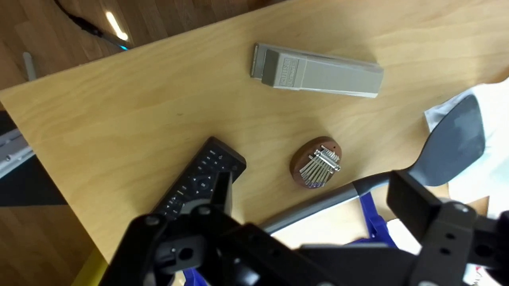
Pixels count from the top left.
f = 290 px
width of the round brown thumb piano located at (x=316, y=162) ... 2.7 in
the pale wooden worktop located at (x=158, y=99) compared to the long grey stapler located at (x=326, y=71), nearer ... the long grey stapler
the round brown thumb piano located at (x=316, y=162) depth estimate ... 13.8 in
